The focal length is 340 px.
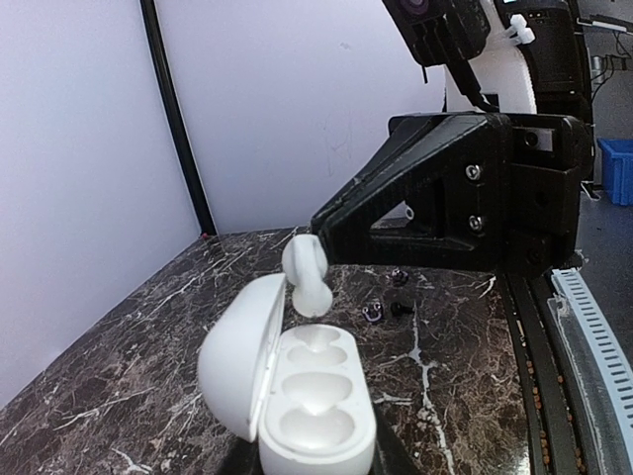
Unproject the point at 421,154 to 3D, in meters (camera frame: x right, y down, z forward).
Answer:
(0.040, -0.030, 0.114)

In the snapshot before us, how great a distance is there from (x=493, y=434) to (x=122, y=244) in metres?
0.765

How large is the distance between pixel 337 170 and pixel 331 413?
0.766 metres

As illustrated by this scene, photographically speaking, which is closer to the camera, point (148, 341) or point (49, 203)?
point (148, 341)

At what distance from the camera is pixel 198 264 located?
2.409 feet

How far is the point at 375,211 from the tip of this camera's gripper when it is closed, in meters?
0.070

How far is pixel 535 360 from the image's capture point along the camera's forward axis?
0.283m

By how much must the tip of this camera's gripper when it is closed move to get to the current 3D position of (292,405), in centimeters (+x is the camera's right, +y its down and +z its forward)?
(-0.6, -2.0, -2.9)

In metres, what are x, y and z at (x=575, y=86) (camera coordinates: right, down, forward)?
(0.149, -0.085, 0.136)

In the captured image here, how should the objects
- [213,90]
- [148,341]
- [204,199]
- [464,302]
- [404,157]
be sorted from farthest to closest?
1. [204,199]
2. [213,90]
3. [148,341]
4. [464,302]
5. [404,157]

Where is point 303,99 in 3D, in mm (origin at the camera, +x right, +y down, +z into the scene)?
(-12, -325, 748)

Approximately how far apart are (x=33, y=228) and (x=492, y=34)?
0.708 m

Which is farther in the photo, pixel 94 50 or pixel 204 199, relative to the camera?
pixel 204 199

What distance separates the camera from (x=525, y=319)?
0.342m

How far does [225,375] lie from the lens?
0.216 feet

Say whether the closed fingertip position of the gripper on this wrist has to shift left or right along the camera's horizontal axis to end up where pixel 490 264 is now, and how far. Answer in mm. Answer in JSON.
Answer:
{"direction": "right", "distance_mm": 74}

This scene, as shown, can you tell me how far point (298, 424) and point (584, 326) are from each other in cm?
39.5

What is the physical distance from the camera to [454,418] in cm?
25.7

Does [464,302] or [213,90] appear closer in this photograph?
[464,302]

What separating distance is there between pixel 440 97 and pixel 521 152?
0.622 metres

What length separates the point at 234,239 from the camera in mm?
832

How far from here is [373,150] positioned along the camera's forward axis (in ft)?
2.461

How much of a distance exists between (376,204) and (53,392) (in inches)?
22.12

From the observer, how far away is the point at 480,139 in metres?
0.110

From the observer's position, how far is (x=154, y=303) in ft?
1.982

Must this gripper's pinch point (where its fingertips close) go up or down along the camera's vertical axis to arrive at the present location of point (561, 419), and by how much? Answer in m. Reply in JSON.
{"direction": "down", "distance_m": 0.105}

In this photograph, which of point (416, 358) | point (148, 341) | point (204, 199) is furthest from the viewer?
point (204, 199)
